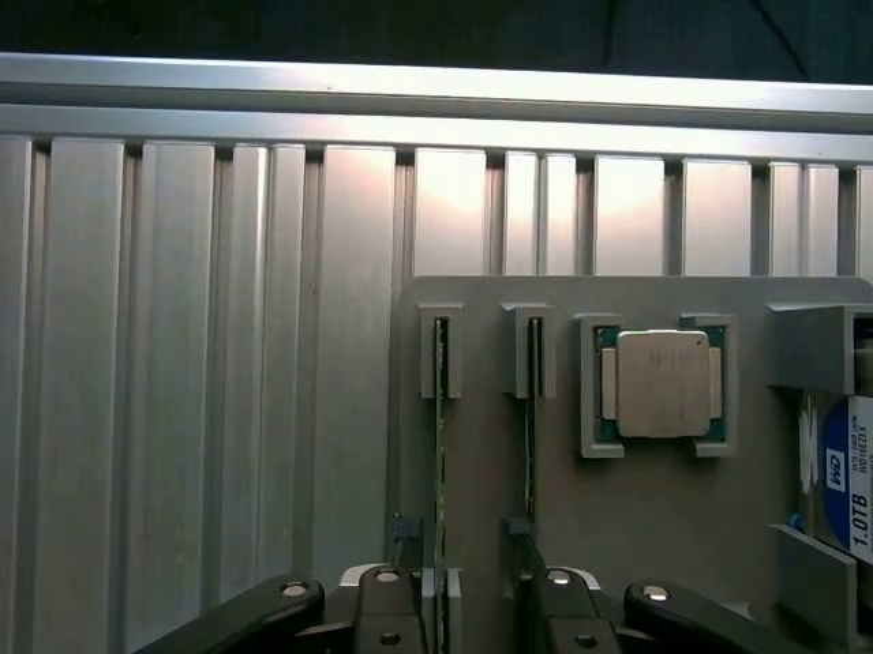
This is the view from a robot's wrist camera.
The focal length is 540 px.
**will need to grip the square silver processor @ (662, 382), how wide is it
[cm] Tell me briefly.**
The square silver processor @ (662, 382): about 3.8 cm.

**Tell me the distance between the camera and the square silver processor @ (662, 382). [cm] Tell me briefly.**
21.4 cm, roughly.

